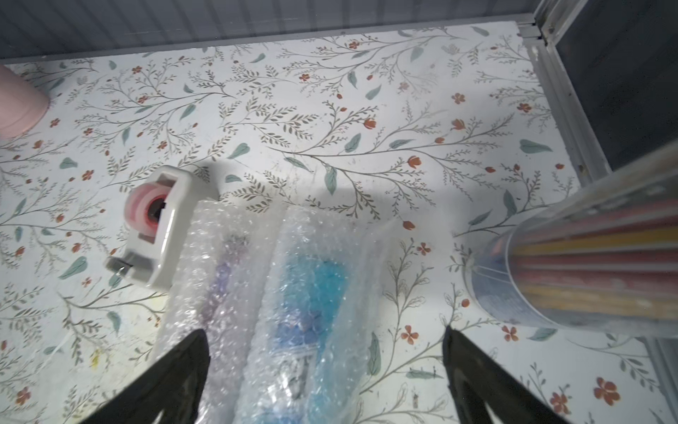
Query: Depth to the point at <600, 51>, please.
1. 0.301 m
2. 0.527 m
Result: 1
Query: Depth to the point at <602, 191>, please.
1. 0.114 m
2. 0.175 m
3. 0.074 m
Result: 1
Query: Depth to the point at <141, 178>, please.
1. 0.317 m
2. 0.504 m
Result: 1
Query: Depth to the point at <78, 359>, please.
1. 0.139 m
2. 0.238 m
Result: 2
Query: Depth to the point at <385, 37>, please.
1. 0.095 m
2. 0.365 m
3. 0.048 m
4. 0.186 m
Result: 2
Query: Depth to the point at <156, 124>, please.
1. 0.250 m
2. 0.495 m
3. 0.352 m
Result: 3
